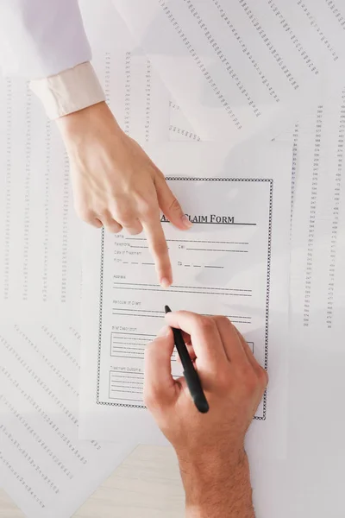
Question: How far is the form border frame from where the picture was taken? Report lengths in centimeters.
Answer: 77.1 centimetres.

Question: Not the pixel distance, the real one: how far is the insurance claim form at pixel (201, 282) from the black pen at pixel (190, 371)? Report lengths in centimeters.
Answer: 10.5 centimetres.

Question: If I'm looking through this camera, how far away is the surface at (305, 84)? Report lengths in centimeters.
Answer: 75.3 centimetres.

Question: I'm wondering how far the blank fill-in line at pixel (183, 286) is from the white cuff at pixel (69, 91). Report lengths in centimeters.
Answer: 22.7 centimetres.

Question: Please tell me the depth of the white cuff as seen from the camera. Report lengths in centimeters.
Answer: 69.7 centimetres.

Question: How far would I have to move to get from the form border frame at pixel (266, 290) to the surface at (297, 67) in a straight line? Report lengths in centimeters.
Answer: 22.2 centimetres.

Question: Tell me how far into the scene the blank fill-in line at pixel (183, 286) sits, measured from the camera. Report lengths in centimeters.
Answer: 78.5 centimetres.

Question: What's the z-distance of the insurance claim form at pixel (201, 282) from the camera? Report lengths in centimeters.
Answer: 78.2 centimetres.

